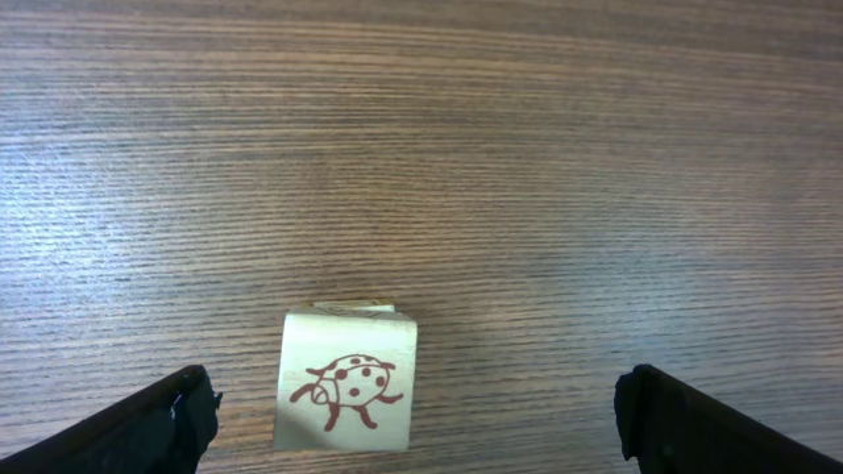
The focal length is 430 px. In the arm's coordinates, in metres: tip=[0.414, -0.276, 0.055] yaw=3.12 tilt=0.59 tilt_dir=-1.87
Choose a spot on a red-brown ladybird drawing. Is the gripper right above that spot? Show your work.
Red-brown ladybird drawing: at (349, 396)
Spot straight below the gripper: (415, 386)
Error right in the image ~ -0.015 m
Error up in the image ~ -0.002 m
Image right, in the arm's axes = (cos(yaw), sin(yaw)) = (cos(3.12), sin(3.12)) = (-1.000, 0.022)
Image up, in the arm's axes = (-sin(yaw), cos(yaw)) = (-0.022, -1.000)
Move = error right * image right + error up * image up = -0.015 * (-1.000, 0.022) + (-0.002) * (-0.022, -1.000) = (0.015, 0.002) m
New position = tip + move = (0.414, -0.276) + (0.015, 0.002) = (0.429, -0.274) m
Length of the move = sqrt(0.015**2 + 0.002**2) = 0.015 m
Lined up (within 0.02 m)? 0.015 < 0.02, so yes
